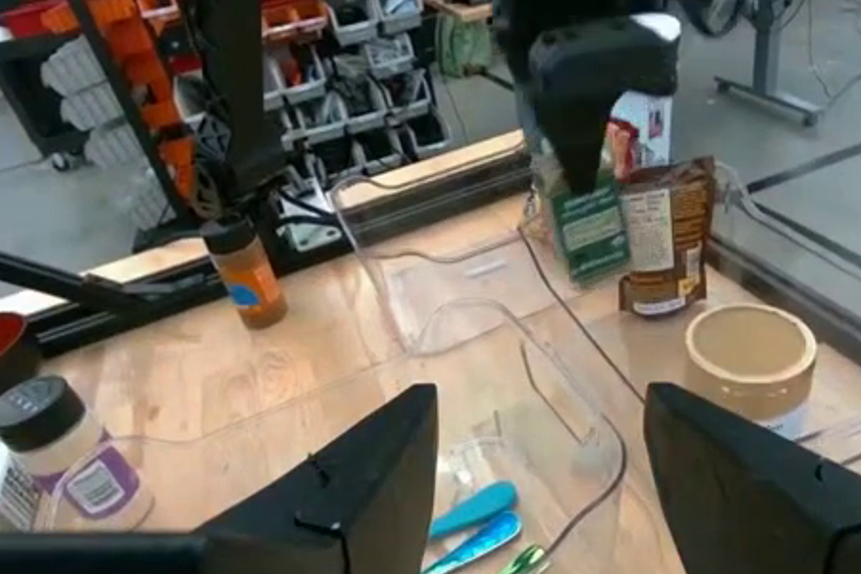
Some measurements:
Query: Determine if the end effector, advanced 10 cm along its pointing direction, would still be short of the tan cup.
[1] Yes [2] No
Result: 1
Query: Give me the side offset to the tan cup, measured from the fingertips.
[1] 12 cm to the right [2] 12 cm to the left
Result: 1
